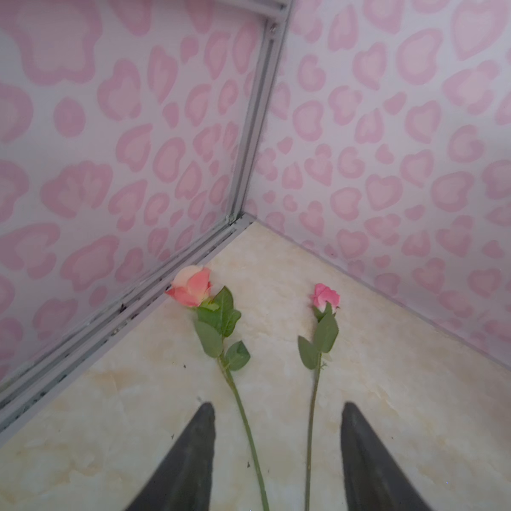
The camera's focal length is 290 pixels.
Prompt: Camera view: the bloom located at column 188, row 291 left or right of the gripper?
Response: Left.

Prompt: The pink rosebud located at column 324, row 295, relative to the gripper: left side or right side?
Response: Right.

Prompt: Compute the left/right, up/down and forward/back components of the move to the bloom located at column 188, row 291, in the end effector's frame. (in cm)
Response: Left by 13.6cm, down by 15.8cm, forward by 30.5cm.

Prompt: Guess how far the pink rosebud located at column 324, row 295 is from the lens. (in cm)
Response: 53.1cm.

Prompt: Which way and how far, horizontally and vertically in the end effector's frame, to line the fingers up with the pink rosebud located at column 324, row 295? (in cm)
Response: Right by 8.8cm, down by 21.5cm.

